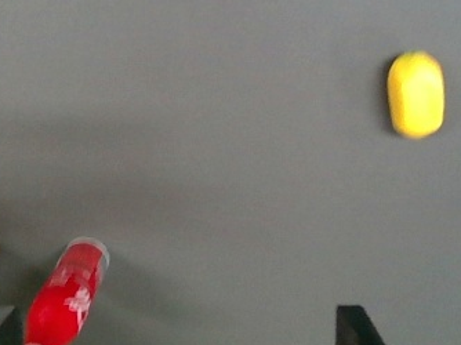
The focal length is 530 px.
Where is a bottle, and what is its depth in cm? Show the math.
Position in the image: (57, 312)
Opposite edges: (35, 300), (81, 328)
Size in pixels = √((81 - 35)² + (328 - 300)²) = 54 px
True size ≈ 5.1 cm
Distance = focal length · true size / size in pixels = 530 · 5.1 / 54 = 50.1 cm
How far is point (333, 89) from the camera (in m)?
0.534
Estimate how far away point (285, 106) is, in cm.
54.1
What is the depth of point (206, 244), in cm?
59.3
